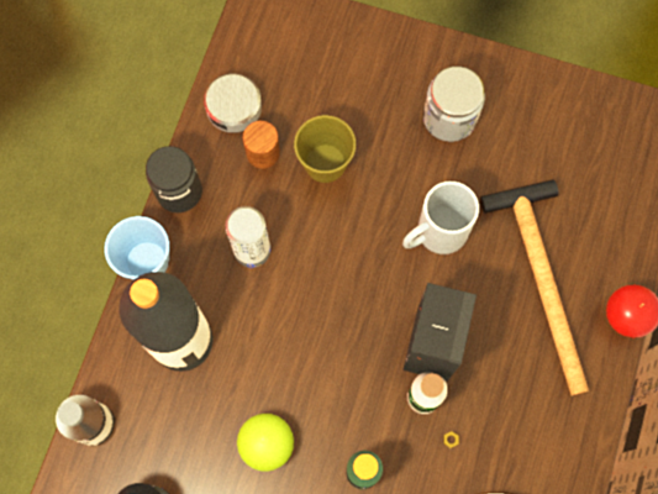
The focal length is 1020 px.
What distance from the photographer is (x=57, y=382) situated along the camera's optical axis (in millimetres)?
2073

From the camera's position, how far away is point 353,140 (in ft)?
4.746

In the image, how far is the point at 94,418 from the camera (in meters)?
1.309

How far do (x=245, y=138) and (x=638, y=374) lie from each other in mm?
1011

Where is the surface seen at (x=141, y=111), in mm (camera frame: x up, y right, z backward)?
(299, -414, -2231)

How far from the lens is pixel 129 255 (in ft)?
4.858

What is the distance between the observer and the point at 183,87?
7.370 feet

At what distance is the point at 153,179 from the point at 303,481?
0.463 m

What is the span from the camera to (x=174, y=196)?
142.5 centimetres

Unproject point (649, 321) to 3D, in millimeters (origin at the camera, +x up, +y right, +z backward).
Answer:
(-101, 437, -1395)

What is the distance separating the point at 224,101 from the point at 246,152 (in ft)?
0.283

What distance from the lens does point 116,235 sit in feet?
4.670

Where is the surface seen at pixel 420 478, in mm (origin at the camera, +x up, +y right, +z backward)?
(-317, 125, -1399)

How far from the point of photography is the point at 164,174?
140.3 cm

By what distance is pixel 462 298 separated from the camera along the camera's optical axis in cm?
130.0

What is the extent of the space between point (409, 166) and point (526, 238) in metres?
0.204
